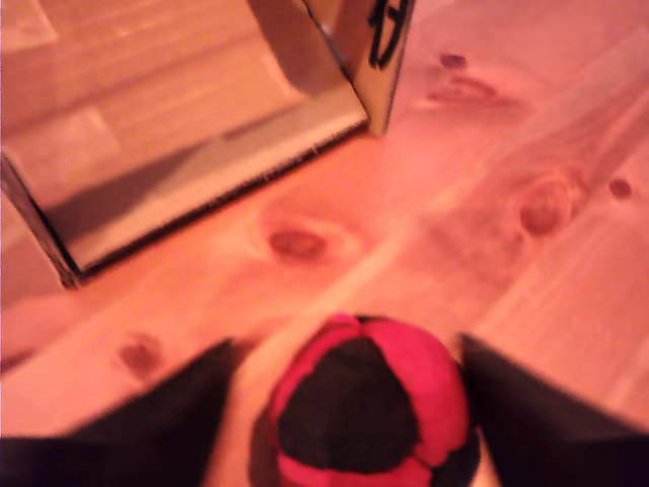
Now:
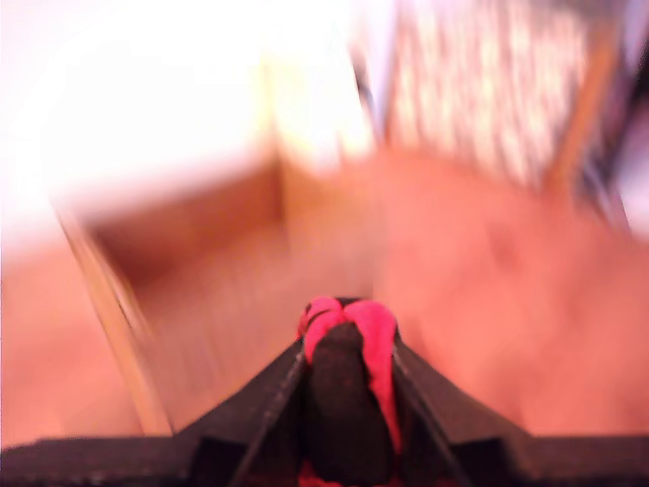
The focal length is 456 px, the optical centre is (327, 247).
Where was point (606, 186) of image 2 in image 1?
out of view
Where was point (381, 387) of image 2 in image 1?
moved
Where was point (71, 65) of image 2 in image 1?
out of view
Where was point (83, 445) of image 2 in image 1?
on the gripper
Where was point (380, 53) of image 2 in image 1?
out of view
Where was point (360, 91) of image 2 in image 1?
out of view
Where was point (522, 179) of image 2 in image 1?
out of view
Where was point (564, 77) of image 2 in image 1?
out of view
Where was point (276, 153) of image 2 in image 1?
out of view
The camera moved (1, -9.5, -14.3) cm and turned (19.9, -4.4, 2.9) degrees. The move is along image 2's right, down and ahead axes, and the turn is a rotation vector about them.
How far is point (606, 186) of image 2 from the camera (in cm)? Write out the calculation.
In image 1: out of view, so can't triangulate
Depth by eye ≈ 60.2 cm
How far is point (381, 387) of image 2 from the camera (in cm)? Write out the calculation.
In image 1: it moved, so can't triangulate
Depth by eye ≈ 10.3 cm
